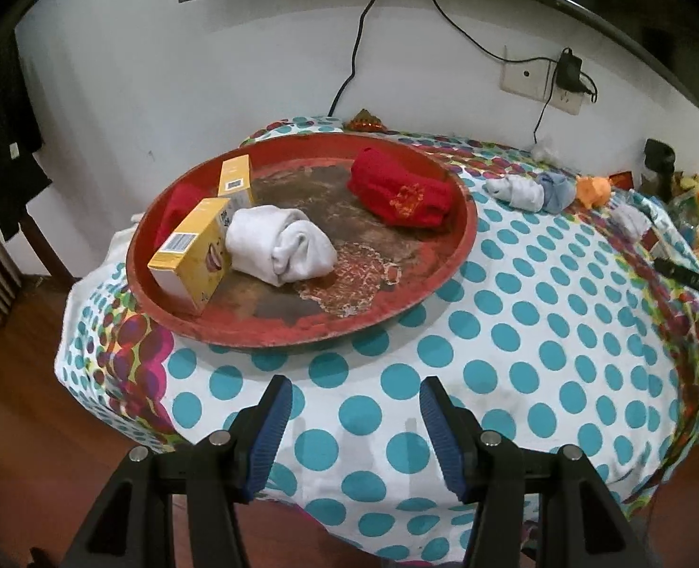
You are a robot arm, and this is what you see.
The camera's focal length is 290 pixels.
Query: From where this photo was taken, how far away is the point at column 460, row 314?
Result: It's 19.9 cm away.
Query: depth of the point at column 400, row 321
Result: Around 19.6 cm.
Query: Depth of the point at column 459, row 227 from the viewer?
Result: The point at column 459, row 227 sits about 22.9 cm away.
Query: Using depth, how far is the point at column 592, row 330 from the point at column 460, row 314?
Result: Estimated: 13.1 cm.
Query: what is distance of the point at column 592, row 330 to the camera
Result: 18.3 cm from the camera.
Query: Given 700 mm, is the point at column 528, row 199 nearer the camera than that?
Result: Yes.
